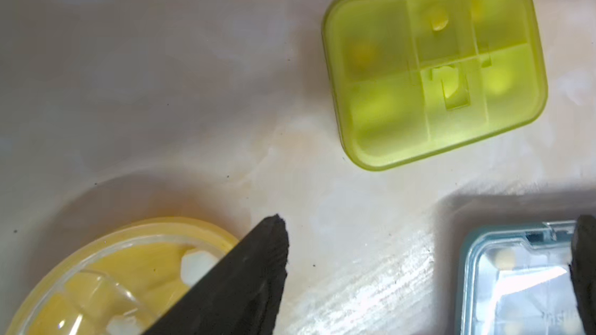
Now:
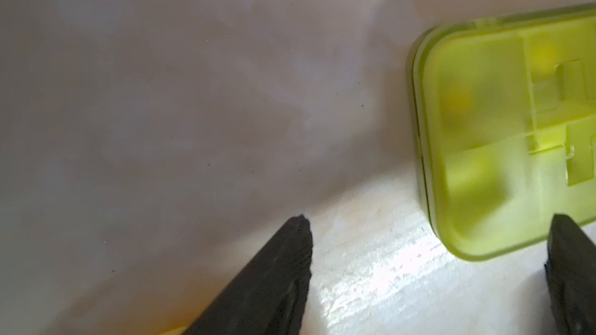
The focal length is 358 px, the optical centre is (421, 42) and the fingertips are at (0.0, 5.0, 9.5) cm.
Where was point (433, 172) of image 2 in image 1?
[341, 106]
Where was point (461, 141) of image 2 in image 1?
[359, 79]
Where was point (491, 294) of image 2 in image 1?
[395, 201]
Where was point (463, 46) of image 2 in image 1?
[357, 6]
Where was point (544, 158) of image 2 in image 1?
[426, 90]
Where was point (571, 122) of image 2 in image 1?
[449, 62]
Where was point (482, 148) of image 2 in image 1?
[373, 82]
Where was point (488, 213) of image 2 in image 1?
[385, 134]
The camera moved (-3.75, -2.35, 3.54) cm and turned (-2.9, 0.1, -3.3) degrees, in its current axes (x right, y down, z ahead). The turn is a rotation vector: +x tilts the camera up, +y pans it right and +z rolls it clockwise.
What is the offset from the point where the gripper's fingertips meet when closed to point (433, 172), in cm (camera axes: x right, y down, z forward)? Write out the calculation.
Same point in image 1: (341, 106)
Lens distortion: small
Corrected for the turn = (341, 106) rotated by (2.9, -0.1, 3.3) degrees = (338, 83)
Disparity in x = 338 - 433 = -95 px
Pixels from centre = 338 - 421 = -83 px
Depth = (focal length * move right - pixels from centre * move ahead) / disparity = (358 * (-3.75) - (-83) * 3.54) / (-95) = (-1342.5 - (-293.82)) / (-95) = -1048.68 / (-95) = 11.0 cm
Right of the camera: about 0.4 cm
Down from the camera: about 3.8 cm
Offset = (right, down, depth) - fingertips = (0.4, 3.8, 11.0) - (0.0, 5.0, 9.5) = (0.4, -1.2, 1.5) cm
If I closed now, would that point be between the fingertips? no
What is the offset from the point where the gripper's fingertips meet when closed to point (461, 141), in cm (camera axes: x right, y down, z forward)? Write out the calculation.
Same point in image 1: (359, 79)
Lens distortion: small
Corrected for the turn = (359, 79) rotated by (2.9, -0.1, 3.3) degrees = (357, 57)
Disparity in x = 357 - 461 = -104 px
Pixels from centre = 357 - 421 = -64 px
Depth = (focal length * move right - pixels from centre * move ahead) / disparity = (358 * (-3.75) - (-64) * 3.54) / (-104) = (-1342.5 - (-226.56)) / (-104) = -1115.94 / (-104) = 10.7 cm
Right of the camera: about 1.2 cm
Down from the camera: about 2.8 cm
Offset = (right, down, depth) - fingertips = (1.2, 2.8, 10.7) - (0.0, 5.0, 9.5) = (1.2, -2.2, 1.2) cm
If I closed now, would that point be between the fingertips? no
